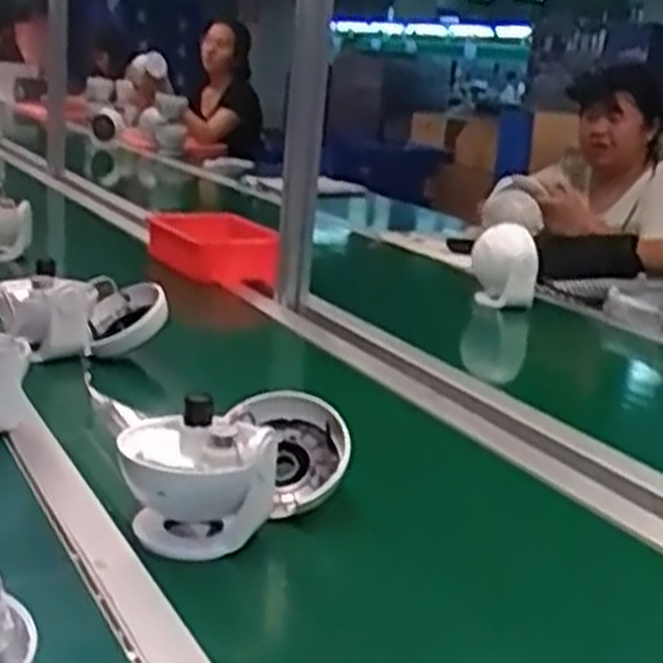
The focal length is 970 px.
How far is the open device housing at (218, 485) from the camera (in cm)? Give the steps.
Edges: (116, 454), (351, 454)
True size ≈ 19.4 cm
Apparent size = 351 - 116 = 235 px
Depth = focal length · true size / apparent size = 970 · 19.4 / 235 = 80.1 cm
